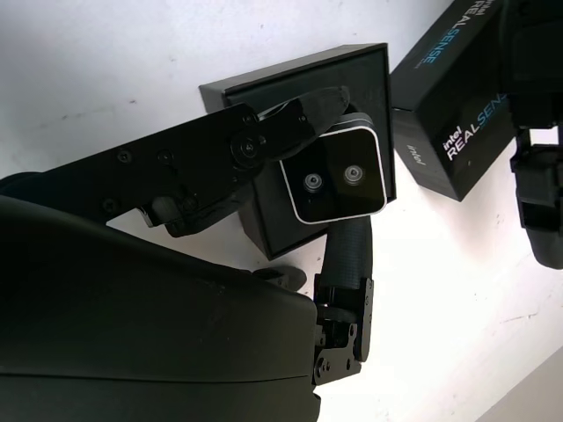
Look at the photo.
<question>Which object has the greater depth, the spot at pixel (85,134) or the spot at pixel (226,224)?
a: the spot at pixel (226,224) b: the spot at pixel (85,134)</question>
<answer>a</answer>
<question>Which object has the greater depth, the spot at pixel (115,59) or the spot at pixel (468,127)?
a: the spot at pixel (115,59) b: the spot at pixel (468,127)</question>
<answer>b</answer>
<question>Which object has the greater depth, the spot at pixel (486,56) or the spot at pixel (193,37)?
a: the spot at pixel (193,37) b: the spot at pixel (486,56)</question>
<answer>b</answer>
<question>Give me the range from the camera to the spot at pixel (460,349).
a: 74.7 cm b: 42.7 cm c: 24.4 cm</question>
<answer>b</answer>
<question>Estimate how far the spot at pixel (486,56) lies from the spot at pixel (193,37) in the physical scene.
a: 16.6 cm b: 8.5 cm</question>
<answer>a</answer>
